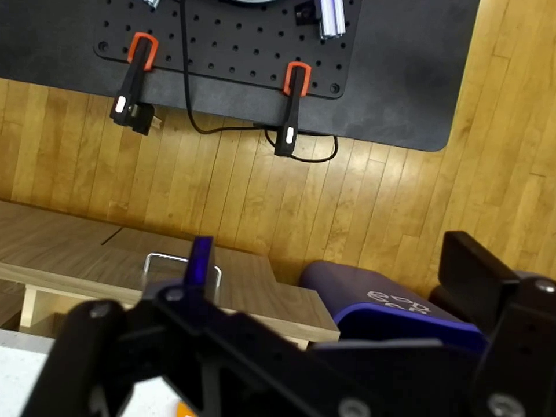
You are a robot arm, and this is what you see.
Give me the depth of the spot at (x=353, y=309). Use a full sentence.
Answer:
The range from the camera to the spot at (x=353, y=309) is 0.900 meters.
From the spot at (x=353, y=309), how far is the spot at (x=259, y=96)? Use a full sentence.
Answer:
distance from the spot at (x=353, y=309) to the spot at (x=259, y=96) is roughly 0.547 meters
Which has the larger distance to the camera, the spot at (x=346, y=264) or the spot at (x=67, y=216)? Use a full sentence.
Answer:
Given the spot at (x=346, y=264) and the spot at (x=67, y=216), the farther one from the lens is the spot at (x=346, y=264).
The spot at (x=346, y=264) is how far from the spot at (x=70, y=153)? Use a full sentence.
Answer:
The real-world distance between the spot at (x=70, y=153) and the spot at (x=346, y=264) is approximately 0.924 meters.
